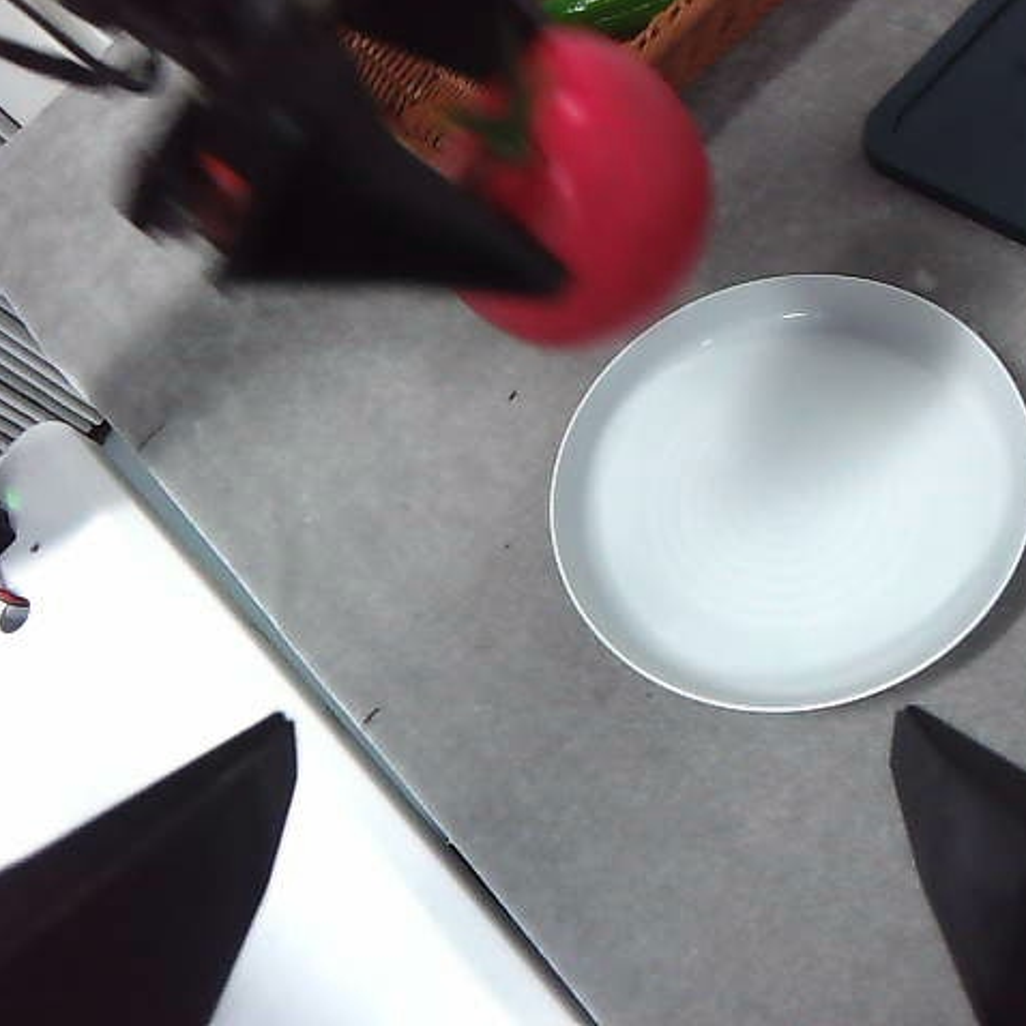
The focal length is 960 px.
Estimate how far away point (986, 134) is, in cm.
42.3
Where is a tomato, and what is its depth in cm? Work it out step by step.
Pixel: (608, 183)
Opposite edges: (507, 332), (658, 77)
Apparent size = √((658 - 507)² + (332 - 77)²) = 296 px
True size ≈ 7.3 cm
Distance from the camera = focal length · true size / apparent size = 960 · 7.3 / 296 = 23.7 cm
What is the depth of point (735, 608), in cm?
37.3
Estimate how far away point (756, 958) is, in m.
0.32
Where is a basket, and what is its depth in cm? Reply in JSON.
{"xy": [690, 37], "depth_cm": 45.7}
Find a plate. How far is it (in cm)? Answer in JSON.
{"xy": [795, 490], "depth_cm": 38.5}
